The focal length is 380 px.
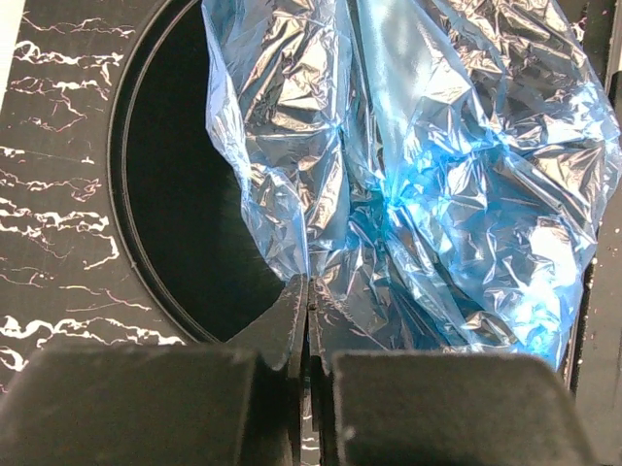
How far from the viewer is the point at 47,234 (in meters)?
0.469

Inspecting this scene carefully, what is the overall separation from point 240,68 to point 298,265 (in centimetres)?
9.2

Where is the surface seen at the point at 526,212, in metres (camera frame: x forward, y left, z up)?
(0.166, -0.095, 0.011)

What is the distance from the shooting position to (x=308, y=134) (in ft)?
0.554

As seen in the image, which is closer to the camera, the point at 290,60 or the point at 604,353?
the point at 290,60

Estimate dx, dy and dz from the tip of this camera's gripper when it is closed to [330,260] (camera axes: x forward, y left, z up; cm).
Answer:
(2.9, -1.1, 0.8)

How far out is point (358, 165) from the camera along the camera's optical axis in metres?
0.181

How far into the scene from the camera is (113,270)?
461 millimetres

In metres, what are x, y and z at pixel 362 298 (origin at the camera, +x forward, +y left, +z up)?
(0.181, -0.024, -0.030)

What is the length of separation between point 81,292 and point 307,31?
437 millimetres

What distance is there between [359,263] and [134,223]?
0.118 m

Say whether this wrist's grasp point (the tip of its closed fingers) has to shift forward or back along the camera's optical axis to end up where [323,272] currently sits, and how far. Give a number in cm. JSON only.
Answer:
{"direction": "forward", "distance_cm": 2.7}

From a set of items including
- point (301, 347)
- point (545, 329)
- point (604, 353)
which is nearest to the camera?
point (301, 347)

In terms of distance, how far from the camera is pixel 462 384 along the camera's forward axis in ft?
0.104

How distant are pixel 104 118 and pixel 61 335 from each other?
274 mm

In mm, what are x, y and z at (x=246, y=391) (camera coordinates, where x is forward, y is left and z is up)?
(39, 7, -16)

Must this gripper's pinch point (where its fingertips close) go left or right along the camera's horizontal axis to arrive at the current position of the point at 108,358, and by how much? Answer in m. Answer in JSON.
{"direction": "left", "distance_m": 0.016}

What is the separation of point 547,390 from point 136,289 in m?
0.489

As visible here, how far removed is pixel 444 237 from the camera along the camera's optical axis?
0.175m

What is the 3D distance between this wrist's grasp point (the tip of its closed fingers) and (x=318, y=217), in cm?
3.4

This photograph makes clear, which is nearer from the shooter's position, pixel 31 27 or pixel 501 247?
pixel 501 247

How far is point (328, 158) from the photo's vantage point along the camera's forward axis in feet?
0.554

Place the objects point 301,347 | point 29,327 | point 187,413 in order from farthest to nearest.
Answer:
point 29,327 > point 301,347 > point 187,413

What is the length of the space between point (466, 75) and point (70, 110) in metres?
0.497

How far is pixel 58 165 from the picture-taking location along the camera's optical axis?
475mm

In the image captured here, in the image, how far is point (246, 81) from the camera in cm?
16.8

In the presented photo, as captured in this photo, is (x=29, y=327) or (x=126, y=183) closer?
(x=126, y=183)
